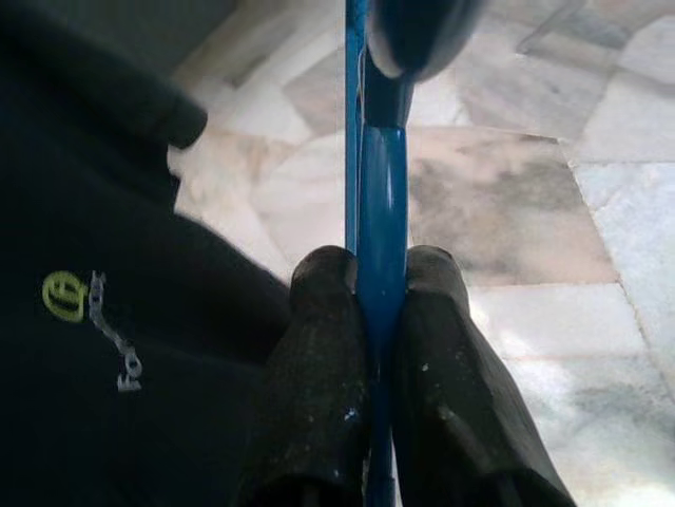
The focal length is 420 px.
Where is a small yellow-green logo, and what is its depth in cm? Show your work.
Position in the image: (64, 295)
Edge pixels: (60, 318), (67, 271)
Apparent span = √((67 - 60)² + (318 - 271)²) = 48 px
Real span ≈ 2.4 cm
Distance from the camera = focal length × real span / apparent span = 420 × 2.4 / 48 = 21.0 cm
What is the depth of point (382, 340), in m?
0.08
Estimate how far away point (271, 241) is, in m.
0.86
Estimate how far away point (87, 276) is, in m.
0.22
